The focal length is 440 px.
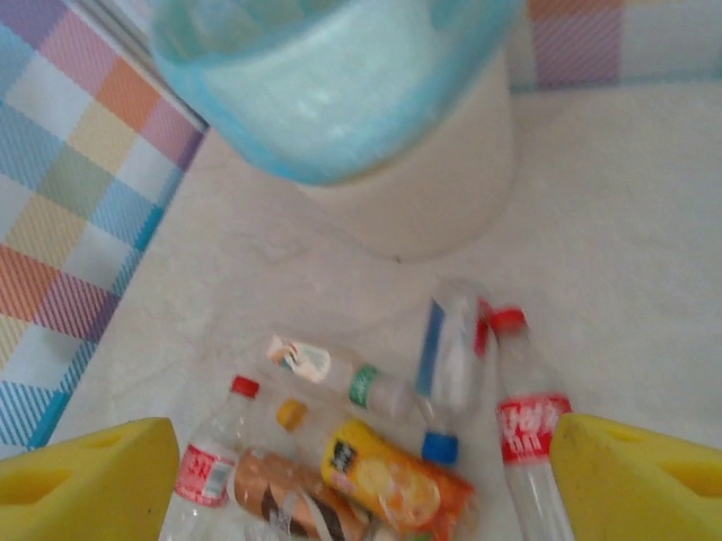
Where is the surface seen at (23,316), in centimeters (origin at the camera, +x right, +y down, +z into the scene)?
(-49.2, 6.5, 64.9)

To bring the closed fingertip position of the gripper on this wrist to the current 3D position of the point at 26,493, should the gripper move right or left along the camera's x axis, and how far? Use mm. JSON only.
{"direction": "left", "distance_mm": 54}

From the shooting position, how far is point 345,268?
54.0 cm

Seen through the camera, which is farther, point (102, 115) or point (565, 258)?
point (102, 115)

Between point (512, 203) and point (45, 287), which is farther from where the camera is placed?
point (45, 287)

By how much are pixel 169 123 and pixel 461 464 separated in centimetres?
75.2

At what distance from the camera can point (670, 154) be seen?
428 millimetres

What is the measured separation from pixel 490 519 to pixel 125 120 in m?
0.776

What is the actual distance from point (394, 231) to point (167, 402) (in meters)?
0.377

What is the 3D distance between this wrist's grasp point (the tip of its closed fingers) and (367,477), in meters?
0.303

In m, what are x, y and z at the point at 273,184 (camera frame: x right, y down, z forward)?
(-0.123, -0.132, 0.665)

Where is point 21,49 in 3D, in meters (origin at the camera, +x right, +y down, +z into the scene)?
(-0.459, -0.307, 0.605)

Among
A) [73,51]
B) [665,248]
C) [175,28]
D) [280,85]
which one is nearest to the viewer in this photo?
[280,85]

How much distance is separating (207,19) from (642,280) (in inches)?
17.84

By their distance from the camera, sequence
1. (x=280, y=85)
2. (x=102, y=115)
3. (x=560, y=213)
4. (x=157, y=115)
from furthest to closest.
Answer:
(x=157, y=115) → (x=102, y=115) → (x=560, y=213) → (x=280, y=85)

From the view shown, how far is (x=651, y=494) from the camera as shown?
0.207 feet

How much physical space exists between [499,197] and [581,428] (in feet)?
1.337

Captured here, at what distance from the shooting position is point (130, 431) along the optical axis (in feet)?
0.268

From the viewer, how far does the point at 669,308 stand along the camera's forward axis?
37.4 cm

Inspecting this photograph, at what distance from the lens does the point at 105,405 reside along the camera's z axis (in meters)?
0.621

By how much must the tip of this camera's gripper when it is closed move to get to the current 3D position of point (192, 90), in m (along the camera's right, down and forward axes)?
(-0.108, -0.154, 0.195)

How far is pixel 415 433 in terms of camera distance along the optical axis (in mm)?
420

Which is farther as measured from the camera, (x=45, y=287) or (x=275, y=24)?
(x=45, y=287)

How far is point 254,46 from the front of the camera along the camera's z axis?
10.41 inches

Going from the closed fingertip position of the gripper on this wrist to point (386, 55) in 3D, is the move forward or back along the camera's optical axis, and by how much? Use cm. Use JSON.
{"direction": "forward", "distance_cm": 16.9}

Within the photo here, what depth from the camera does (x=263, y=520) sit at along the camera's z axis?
39.9cm

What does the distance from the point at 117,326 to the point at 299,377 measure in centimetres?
39.5
